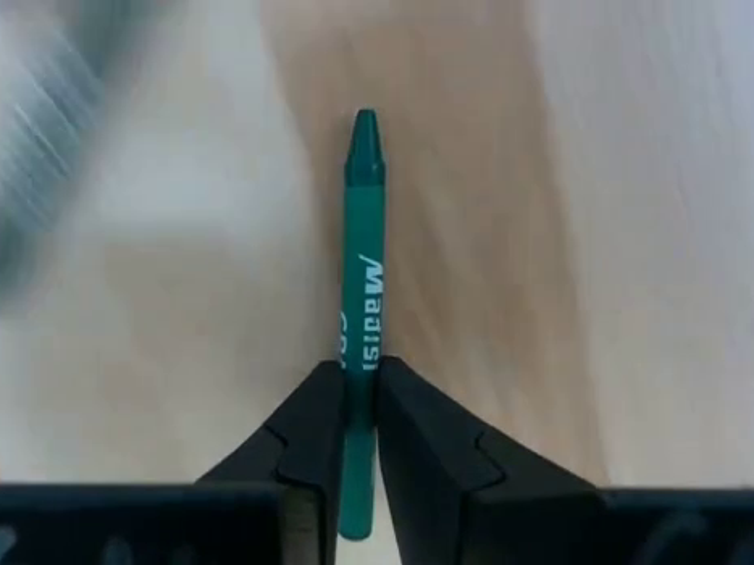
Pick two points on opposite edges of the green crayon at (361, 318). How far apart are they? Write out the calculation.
Physical span ≈ 8.5 cm
Edge pixels: (355, 540), (367, 109)
Apparent span = √((367 − 355)² + (540 − 109)²) = 431 px
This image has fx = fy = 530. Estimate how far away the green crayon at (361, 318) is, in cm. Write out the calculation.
Distance from the camera = focal length × physical span / apparent span = 530 × 8.5 / 431 = 10.5 cm
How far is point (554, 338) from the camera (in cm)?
10.7
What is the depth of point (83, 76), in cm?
9.3
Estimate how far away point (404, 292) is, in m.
0.10
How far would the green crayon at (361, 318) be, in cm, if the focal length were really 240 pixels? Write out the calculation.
Distance from the camera = focal length × physical span / apparent span = 240 × 8.5 / 431 = 4.7 cm
